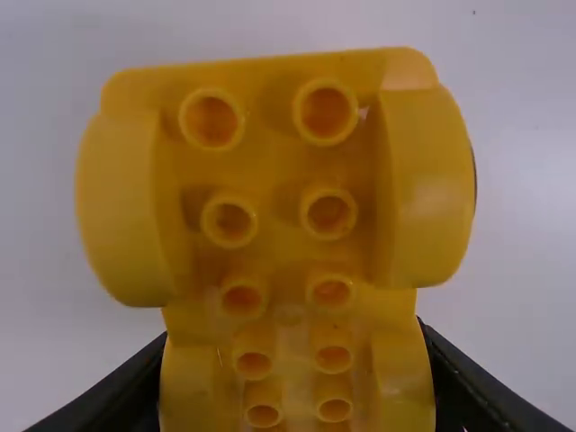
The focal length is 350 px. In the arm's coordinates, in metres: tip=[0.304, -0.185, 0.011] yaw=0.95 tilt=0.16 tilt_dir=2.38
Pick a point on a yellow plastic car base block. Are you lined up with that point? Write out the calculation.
Yellow plastic car base block: at (288, 261)
Spot straight below the gripper: (297, 346)
Gap right in the picture ≈ -0.002 m
Gap up in the picture ≈ 0.034 m
Picture right, in the arm's axes = (cos(yaw), sin(yaw)) = (cos(0.95), sin(0.95)) = (0.582, 0.813)
Picture up, in the arm's axes = (-sin(yaw), cos(yaw)) = (-0.813, 0.582)
Move = gap right × picture right + gap up × picture up = -0.002 × (0.582, 0.813) + 0.034 × (-0.813, 0.582) = (-0.029, 0.018) m
Goal = tip + move = (0.304, -0.185) + (-0.029, 0.018) = (0.275, -0.167) m
Length of the move = √((-0.029)² + 0.018²) = 0.034 m
Lined up (within 0.02 m)? 0.034 ≥ 0.02, so no
